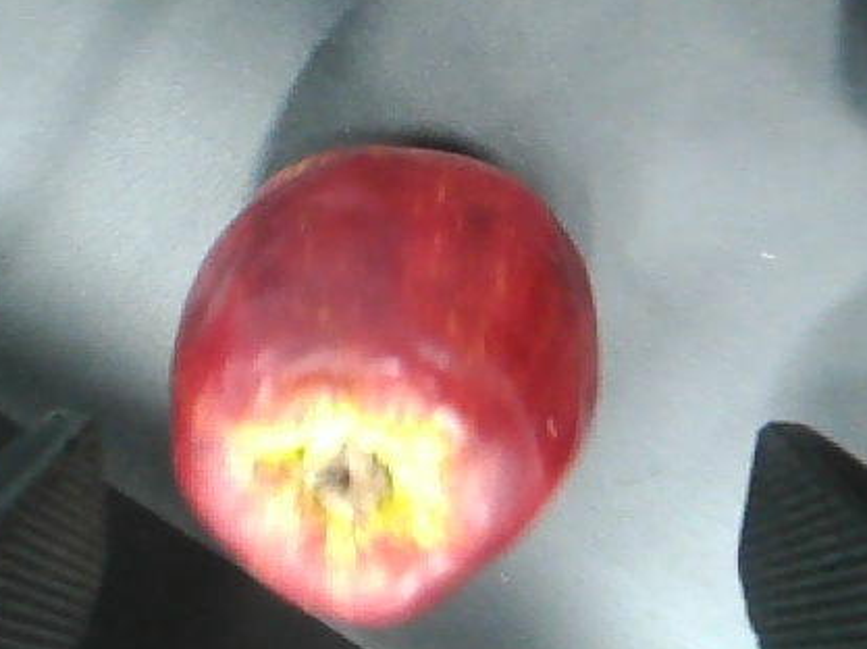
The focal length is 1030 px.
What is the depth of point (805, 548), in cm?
10.6
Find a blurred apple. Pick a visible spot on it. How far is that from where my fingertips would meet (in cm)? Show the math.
Where the fingertips would meet: pixel (441, 492), depth ≈ 12.0 cm
Blurred apple: pixel (387, 375), depth ≈ 15.5 cm
Forward = object depth − fingertip depth = 15.5 − 12.0 = 3.5 cm
Right of the fingertips ≈ -0.8 cm
Down from the fingertips ≈ -0.9 cm
Total distance = √(forward² + right² + down²) = √(3.5² + (-0.8)² + (-0.9)²) = 3.7 cm
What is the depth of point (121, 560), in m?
0.24
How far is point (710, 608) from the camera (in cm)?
24.3
